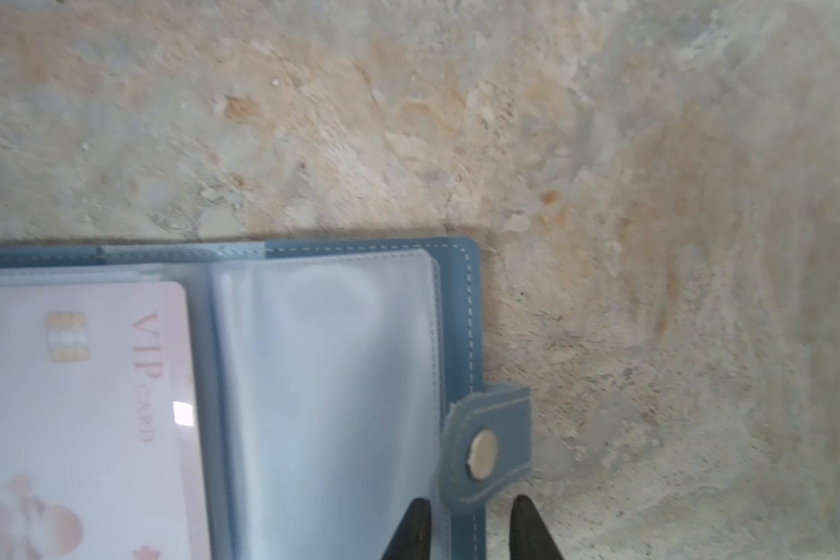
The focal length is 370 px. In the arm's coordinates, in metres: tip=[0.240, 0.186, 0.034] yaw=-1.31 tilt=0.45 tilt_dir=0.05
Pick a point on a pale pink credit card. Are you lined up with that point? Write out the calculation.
Pale pink credit card: at (82, 487)
Spot straight below the gripper: (452, 474)
Offset right in the image ≈ -0.100 m
Offset up in the image ≈ 0.007 m, after correcting for the viewing angle (in raw pixels, the point is below the landing spot)
Image right, in the arm's axes = (cos(yaw), sin(yaw)) = (cos(-1.31), sin(-1.31)) = (0.258, -0.966)
Image up, in the arm's axes = (-sin(yaw), cos(yaw)) = (0.966, 0.258)
Move = offset right × image right + offset up × image up = -0.100 × (0.258, -0.966) + 0.007 × (0.966, 0.258) = (-0.019, 0.098) m
Goal = tip + move = (0.240, 0.186) + (-0.019, 0.098) = (0.221, 0.284) m
Distance to move = √((-0.019)² + 0.098²) = 0.100 m
Lined up (within 0.02 m)? 0.100 ≥ 0.02, so no
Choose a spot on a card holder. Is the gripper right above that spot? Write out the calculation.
Card holder: at (346, 400)
Spot straight below the gripper: (452, 474)
Offset right in the image ≈ -0.030 m
Offset up in the image ≈ 0.027 m
Image right, in the arm's axes = (cos(yaw), sin(yaw)) = (cos(-1.31), sin(-1.31)) = (0.258, -0.966)
Image up, in the arm's axes = (-sin(yaw), cos(yaw)) = (0.966, 0.258)
Move = offset right × image right + offset up × image up = -0.030 × (0.258, -0.966) + 0.027 × (0.966, 0.258) = (0.018, 0.036) m
Goal = tip + move = (0.240, 0.186) + (0.018, 0.036) = (0.258, 0.222) m
Distance to move = √(0.018² + 0.036²) = 0.040 m
Lined up (within 0.02 m)? 0.040 ≥ 0.02, so no
